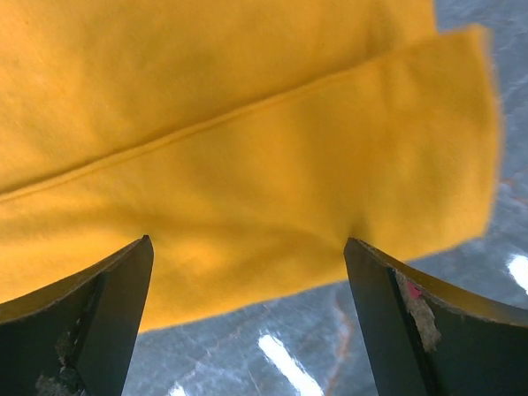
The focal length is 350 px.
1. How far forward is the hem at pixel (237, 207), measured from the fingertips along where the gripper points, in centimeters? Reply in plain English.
The gripper's remaining advance to be level with the hem at pixel (237, 207) is 1.5 cm.
